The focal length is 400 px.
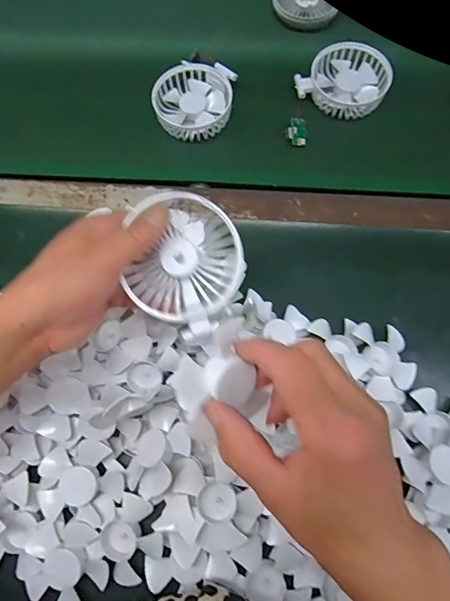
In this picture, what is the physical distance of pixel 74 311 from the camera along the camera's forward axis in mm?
259

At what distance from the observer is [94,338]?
0.38 m

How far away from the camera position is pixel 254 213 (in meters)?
0.44

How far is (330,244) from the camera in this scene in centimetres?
42.8

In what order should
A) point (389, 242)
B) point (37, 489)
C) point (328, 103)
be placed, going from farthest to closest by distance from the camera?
point (328, 103) > point (389, 242) > point (37, 489)

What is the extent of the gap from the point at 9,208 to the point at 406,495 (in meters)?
0.49

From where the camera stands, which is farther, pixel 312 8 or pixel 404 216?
pixel 312 8

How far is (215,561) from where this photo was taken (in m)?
0.33

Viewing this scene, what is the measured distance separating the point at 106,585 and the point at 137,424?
129mm

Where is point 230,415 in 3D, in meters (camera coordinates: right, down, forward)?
(0.003, 0.062, 0.219)

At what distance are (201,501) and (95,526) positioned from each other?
0.308 feet

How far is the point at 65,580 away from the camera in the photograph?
333 millimetres

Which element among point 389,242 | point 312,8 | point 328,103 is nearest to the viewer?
point 389,242

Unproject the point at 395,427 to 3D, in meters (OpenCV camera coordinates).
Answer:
(0.151, 0.112, 0.358)

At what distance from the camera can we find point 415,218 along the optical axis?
43.2cm

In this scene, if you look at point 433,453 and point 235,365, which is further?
point 433,453

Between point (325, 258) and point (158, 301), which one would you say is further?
point (325, 258)

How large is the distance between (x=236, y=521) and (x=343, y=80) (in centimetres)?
48.0

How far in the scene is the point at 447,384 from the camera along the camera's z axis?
38.6 centimetres

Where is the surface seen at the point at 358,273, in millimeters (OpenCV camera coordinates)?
(138, -27, 417)

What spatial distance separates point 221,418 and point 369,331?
0.22 metres

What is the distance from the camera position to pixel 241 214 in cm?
43.9

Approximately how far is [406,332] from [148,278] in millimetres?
257
